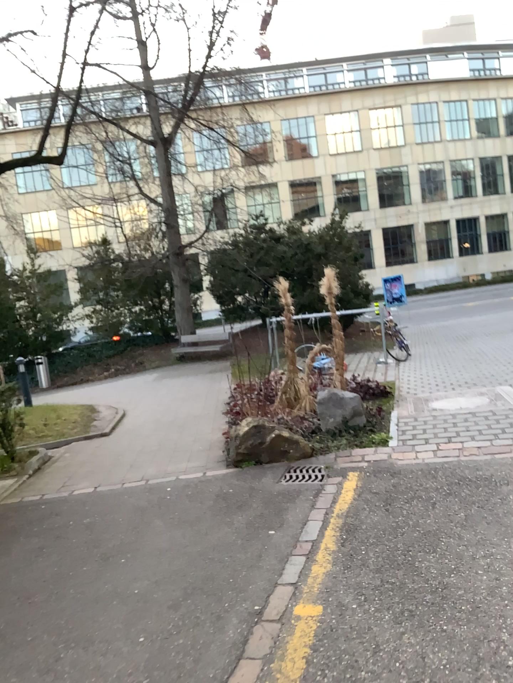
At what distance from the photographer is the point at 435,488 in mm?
4070

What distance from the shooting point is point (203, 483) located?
16.2 ft

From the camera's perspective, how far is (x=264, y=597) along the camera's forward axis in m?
2.92

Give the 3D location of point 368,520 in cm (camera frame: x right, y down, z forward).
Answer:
(73, 121, 369)

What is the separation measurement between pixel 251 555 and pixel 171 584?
518 millimetres

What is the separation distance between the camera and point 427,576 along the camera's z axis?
2.88 metres

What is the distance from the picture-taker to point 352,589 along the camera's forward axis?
2855mm

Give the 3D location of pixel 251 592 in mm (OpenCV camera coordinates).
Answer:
(-22, 1351, 2982)

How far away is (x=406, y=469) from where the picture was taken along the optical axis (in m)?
4.58

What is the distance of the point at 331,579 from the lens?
3.00 meters

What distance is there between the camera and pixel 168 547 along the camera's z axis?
3.66 m

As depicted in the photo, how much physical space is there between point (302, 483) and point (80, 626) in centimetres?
222

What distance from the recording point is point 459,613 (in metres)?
2.53

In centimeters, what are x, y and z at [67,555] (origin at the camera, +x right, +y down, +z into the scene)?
(-123, 144, 372)
